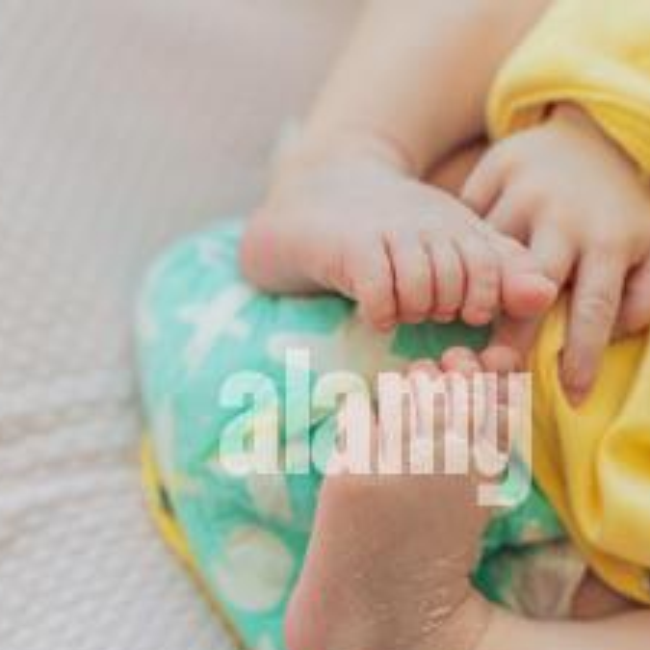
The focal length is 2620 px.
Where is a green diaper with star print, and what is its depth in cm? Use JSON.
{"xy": [275, 509], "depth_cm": 68.3}
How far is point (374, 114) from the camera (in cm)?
72.0
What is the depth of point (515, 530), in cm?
68.5
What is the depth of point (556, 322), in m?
0.678
